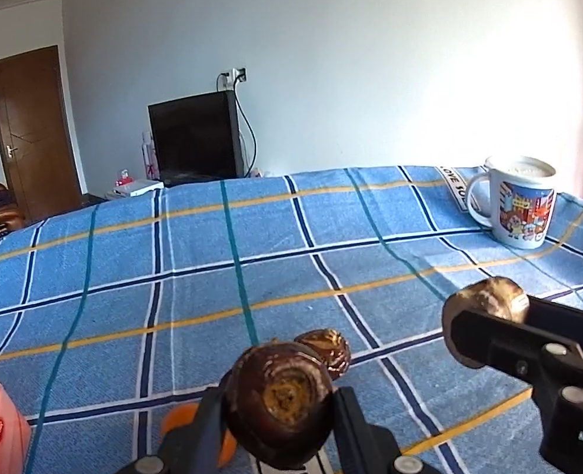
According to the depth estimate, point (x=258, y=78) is 1.6 meters from the camera.
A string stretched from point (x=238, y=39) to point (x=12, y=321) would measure 1.7 meters.
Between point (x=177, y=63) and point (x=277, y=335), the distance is 2.2 meters.
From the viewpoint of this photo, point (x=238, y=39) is 1.6 meters away.
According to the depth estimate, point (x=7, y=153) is 3.1 meters from the camera.
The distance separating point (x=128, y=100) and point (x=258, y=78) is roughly 1.5 meters.
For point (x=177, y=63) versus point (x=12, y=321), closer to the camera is point (x=12, y=321).
